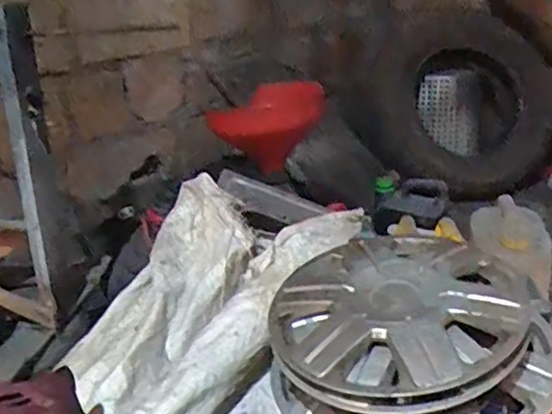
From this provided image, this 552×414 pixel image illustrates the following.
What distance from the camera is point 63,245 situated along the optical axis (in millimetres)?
1320

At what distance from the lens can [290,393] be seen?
94.1cm

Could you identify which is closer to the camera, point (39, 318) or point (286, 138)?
point (39, 318)

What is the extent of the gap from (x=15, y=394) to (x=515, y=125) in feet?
7.080

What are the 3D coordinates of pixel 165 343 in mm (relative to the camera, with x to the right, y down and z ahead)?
(-165, 204, 962)

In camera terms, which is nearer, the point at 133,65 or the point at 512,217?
the point at 512,217

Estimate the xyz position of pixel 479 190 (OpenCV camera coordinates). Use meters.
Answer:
(0.805, -0.065, 2.495)

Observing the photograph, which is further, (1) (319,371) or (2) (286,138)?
(2) (286,138)

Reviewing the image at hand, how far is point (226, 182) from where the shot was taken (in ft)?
3.660

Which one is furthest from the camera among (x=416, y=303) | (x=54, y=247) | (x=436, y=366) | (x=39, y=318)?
(x=54, y=247)

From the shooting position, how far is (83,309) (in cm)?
116.6

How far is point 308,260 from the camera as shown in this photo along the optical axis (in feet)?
3.360

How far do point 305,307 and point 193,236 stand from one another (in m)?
0.278

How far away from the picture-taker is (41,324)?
113.0 centimetres

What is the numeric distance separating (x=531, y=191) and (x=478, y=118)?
46.8 centimetres

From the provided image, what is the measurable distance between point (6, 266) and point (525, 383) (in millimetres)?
949

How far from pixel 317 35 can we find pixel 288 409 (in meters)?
1.928

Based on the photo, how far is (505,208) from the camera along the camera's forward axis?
55.58 inches

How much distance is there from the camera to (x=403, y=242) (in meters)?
1.007

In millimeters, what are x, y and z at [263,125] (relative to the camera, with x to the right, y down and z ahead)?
(-25, -164, 1288)

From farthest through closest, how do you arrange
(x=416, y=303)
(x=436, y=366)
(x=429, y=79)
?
(x=429, y=79) > (x=416, y=303) > (x=436, y=366)

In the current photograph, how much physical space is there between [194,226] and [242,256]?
10.3 centimetres

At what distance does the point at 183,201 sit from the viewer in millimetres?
1106
